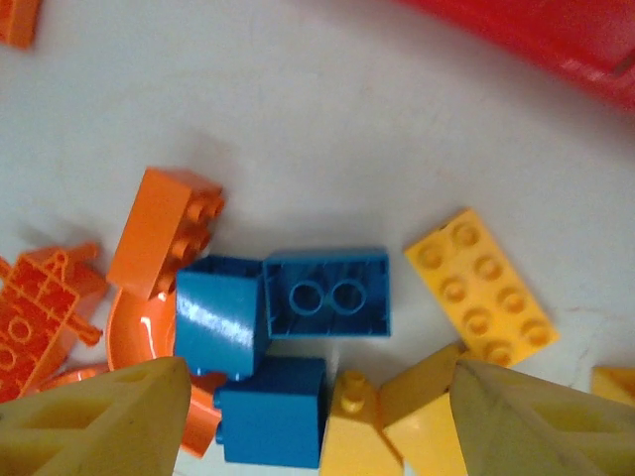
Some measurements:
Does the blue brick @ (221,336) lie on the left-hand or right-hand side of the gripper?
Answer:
Left.
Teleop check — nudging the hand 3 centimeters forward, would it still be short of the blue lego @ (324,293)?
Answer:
Yes.
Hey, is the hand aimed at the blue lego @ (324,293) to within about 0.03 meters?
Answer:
Yes.
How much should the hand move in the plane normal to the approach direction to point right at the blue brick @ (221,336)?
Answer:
Left 3.8 centimeters, then down 2.8 centimeters.
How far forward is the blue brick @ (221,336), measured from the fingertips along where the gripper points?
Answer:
About 4.7 centimeters.
